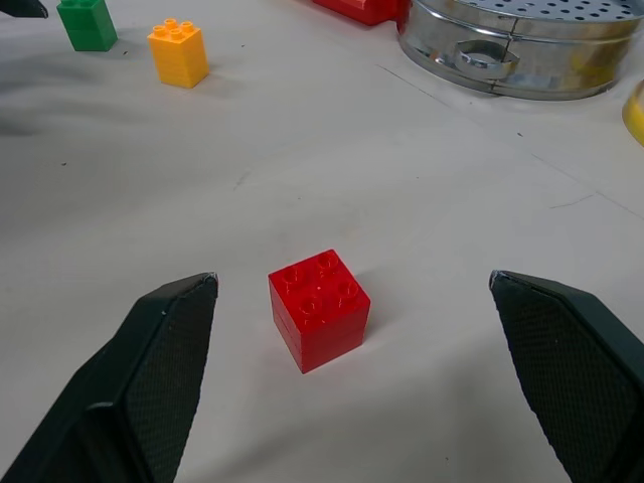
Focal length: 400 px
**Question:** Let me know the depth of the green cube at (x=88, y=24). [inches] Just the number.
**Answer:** 13.5

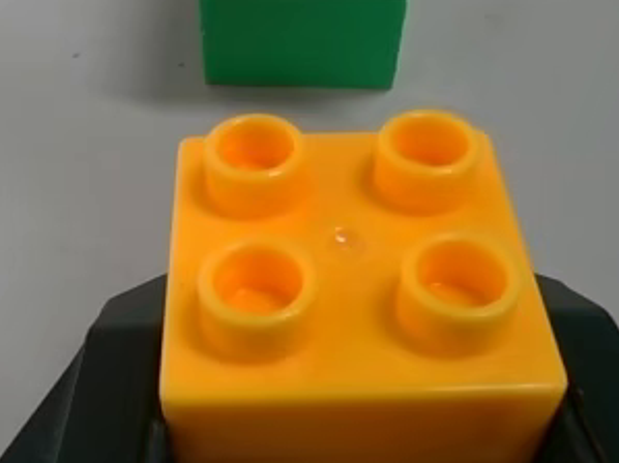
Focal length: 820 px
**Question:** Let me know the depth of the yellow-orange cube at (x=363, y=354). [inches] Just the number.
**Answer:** 2.6

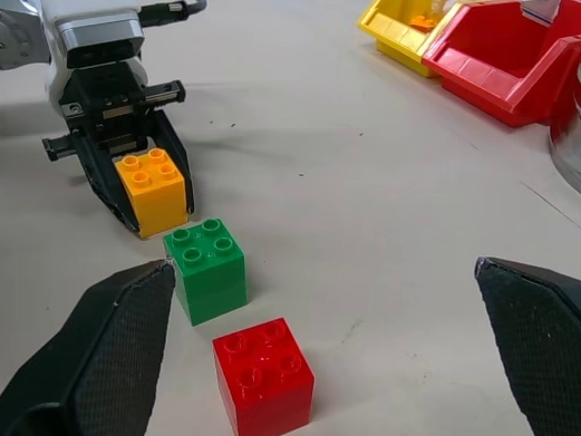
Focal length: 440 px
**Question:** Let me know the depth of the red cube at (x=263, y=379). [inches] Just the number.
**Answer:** 6.3

